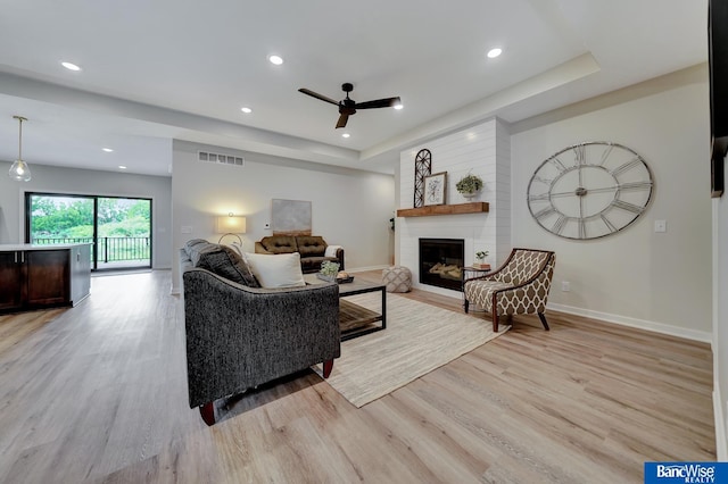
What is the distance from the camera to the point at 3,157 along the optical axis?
608 cm

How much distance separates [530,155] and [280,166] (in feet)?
15.5

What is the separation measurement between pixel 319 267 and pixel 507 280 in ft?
11.5

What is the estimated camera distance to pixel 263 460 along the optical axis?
127 centimetres

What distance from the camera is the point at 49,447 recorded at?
1.33 meters

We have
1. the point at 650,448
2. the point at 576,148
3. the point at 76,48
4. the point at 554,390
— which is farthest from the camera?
the point at 576,148

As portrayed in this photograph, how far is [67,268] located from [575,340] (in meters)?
6.26

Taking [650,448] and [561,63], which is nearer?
[650,448]

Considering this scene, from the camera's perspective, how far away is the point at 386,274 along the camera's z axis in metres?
4.77

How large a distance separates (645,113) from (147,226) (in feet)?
35.6

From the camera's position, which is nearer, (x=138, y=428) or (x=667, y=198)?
(x=138, y=428)

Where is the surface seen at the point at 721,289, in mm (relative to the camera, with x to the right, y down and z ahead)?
(1870, 247, 1407)

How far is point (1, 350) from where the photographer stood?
2363 mm

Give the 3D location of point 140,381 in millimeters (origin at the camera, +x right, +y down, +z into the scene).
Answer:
(-1611, 1004, 1940)

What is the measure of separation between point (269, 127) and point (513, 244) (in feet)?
15.0

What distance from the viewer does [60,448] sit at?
4.35 feet

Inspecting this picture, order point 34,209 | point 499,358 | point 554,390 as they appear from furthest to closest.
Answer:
point 34,209, point 499,358, point 554,390

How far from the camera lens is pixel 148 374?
2037 mm

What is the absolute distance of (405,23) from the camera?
2432mm

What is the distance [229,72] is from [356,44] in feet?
5.11

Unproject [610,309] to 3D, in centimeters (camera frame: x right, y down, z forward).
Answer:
(291, 80, 318)

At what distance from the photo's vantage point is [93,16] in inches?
91.6

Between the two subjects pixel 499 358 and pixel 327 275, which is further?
pixel 327 275
